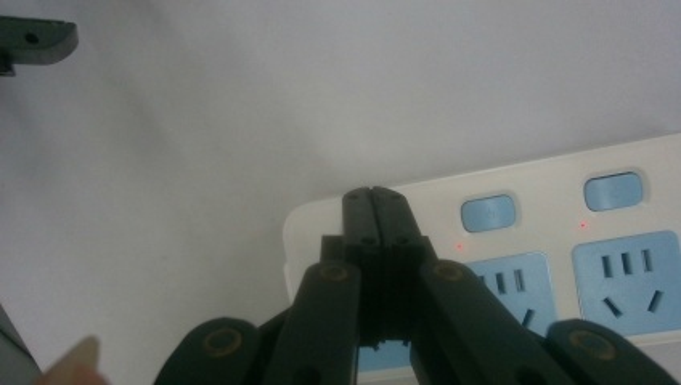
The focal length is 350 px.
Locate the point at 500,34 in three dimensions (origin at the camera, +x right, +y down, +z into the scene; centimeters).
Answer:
(6.7, -6.6, 14.5)

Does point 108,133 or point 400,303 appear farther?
point 108,133

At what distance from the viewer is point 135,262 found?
0.17 m

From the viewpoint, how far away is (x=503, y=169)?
0.12 m

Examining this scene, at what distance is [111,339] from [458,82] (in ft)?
0.66

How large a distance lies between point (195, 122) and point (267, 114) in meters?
0.03

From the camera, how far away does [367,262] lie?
79 mm

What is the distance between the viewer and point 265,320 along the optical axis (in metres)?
0.16

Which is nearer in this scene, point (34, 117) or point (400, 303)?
point (400, 303)

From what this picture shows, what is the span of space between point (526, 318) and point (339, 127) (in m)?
0.10

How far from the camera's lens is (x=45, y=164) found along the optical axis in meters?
0.17

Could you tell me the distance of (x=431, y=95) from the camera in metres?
0.15

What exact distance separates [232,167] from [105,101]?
0.223ft

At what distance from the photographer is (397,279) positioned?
3.14 inches

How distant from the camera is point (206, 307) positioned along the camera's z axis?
16.4cm

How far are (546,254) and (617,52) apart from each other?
9.2 centimetres

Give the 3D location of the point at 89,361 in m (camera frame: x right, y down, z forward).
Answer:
(-0.122, 0.082, 0.168)

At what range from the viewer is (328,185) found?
0.16m

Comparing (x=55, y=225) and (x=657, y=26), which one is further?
(x=55, y=225)

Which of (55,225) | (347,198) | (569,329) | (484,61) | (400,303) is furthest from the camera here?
(55,225)

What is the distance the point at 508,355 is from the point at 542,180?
8.8cm

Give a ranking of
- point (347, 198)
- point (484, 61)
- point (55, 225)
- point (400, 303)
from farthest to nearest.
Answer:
point (55, 225) > point (484, 61) > point (347, 198) > point (400, 303)

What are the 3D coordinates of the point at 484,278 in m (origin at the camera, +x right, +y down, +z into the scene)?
(0.051, 0.030, 0.122)
